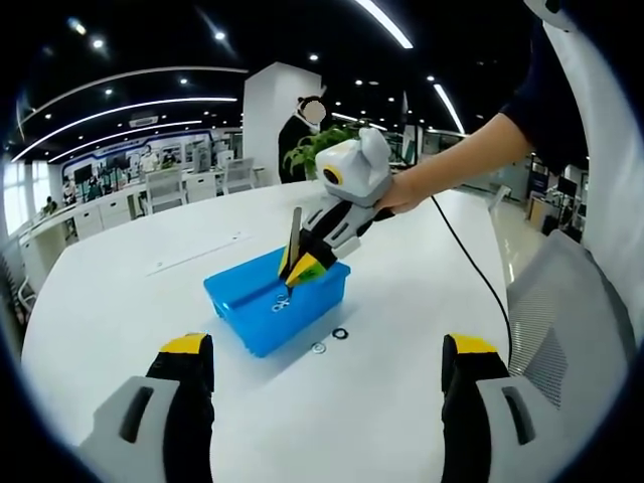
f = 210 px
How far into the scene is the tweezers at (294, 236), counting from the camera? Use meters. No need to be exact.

Somewhere near 0.26 meters.

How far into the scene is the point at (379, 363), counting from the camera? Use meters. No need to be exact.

Somewhere near 0.20 meters.

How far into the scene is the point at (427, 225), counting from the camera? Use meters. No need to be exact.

Somewhere near 0.63 meters.

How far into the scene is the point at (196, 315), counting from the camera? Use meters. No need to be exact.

Somewhere near 0.25 meters.

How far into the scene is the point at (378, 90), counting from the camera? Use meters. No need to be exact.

Somewhere near 3.62 meters.

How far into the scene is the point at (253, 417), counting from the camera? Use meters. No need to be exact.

Somewhere near 0.14 meters.

